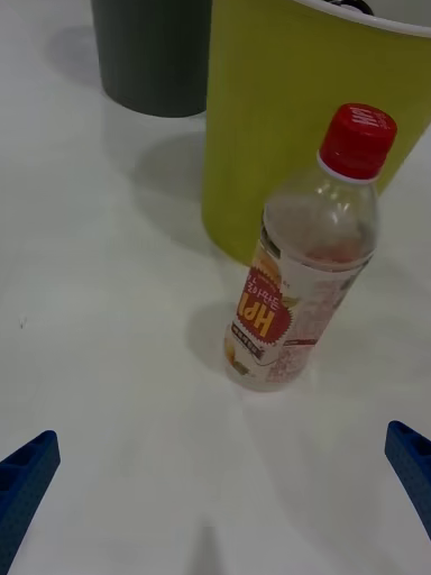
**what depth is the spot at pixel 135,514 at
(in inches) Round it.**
Roughly 11 in from the viewpoint.

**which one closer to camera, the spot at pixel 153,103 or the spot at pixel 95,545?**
The spot at pixel 95,545, I think.

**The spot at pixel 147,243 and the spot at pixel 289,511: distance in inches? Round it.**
~10 in

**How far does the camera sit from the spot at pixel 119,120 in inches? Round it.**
I'd estimate 22 in.

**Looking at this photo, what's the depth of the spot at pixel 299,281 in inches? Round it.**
10 in.

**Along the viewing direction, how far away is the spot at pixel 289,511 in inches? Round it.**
Maybe 11 in.

